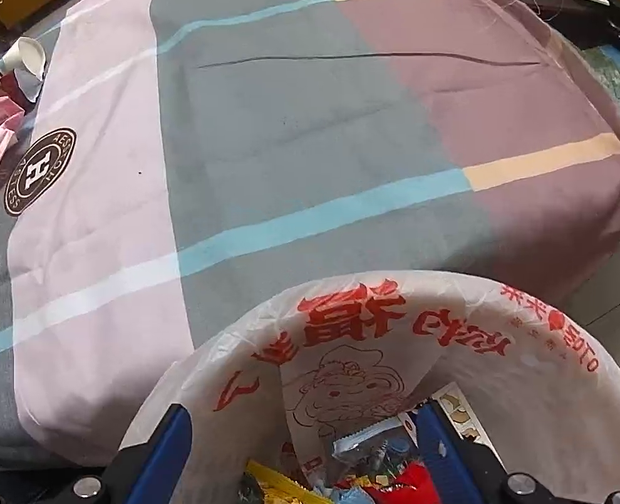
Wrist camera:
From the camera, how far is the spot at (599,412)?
Measured from the camera, the spot at (599,412) is 5.4 inches away.
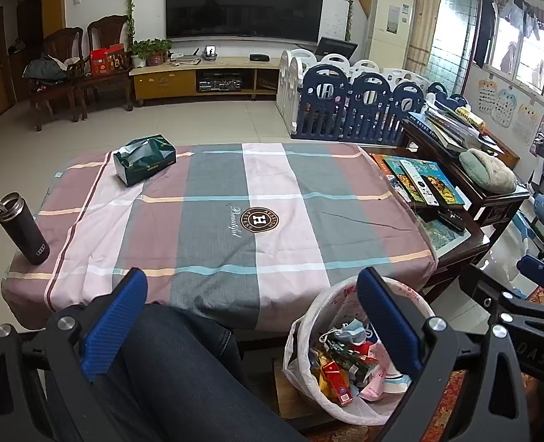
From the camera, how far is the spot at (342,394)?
Measured from the camera, the spot at (342,394) is 14.5 inches away.
